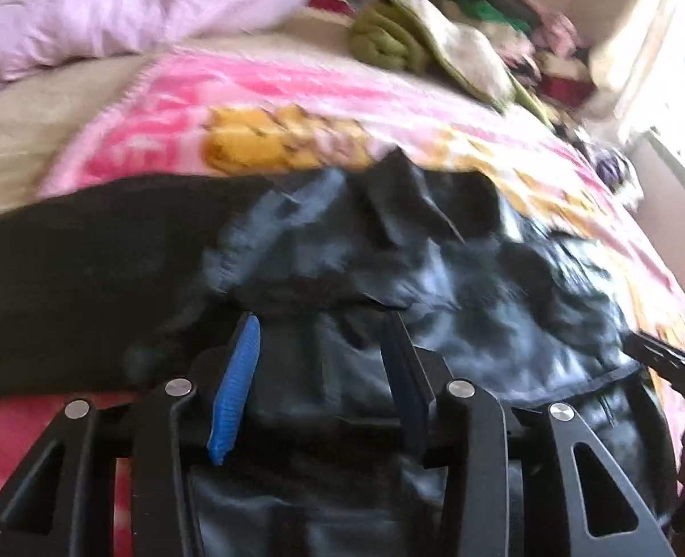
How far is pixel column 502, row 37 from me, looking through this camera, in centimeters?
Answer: I'd say 126.7 cm.
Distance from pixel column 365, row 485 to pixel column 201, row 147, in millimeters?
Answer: About 317 mm, straight-line.
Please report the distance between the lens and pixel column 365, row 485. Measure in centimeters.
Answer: Close to 16.7 cm.
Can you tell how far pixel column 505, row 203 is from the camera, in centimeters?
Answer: It's about 36.3 cm away.
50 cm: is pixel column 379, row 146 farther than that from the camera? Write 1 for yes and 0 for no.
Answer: 0
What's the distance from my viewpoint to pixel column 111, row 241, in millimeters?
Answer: About 188 mm.
